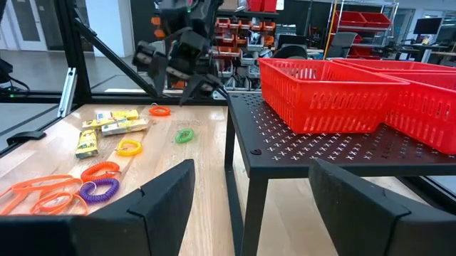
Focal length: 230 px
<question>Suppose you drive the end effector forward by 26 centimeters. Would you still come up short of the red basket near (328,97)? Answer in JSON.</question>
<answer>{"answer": false}</answer>
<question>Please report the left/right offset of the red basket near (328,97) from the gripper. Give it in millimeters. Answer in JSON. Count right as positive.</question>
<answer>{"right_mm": 79}</answer>
